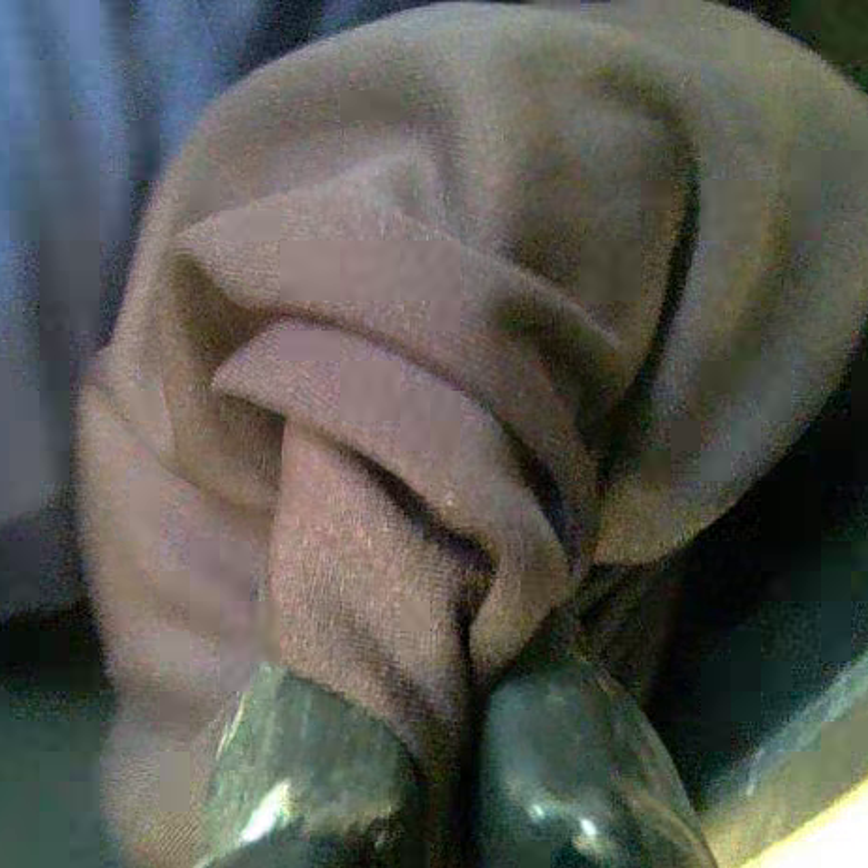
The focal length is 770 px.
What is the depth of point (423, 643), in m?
0.061
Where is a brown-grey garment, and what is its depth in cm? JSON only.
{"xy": [408, 384], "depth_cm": 6.7}
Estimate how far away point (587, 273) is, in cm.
7.5
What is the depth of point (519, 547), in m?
0.062
